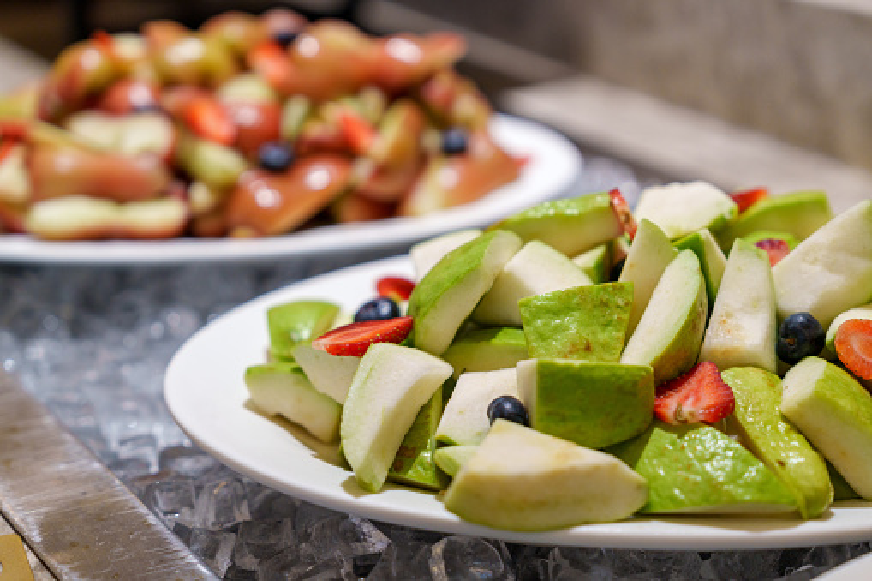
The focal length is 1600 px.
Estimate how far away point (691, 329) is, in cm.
52.7
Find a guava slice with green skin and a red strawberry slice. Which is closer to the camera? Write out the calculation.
Guava slice with green skin: pixel (542, 484), depth ≈ 47.8 cm
Red strawberry slice: pixel (362, 336), depth ≈ 55.4 cm
Compare the depths: 47.8 < 55.4
Answer: guava slice with green skin
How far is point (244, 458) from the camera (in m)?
0.53
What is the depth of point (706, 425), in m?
0.51
